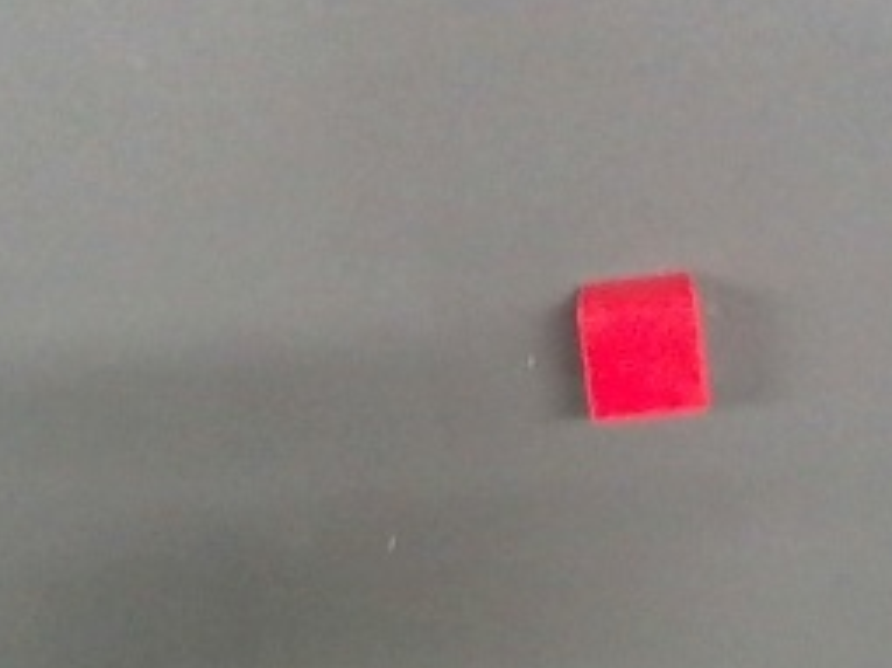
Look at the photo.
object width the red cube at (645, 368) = 1.5 in
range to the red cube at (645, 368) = 16.1 in
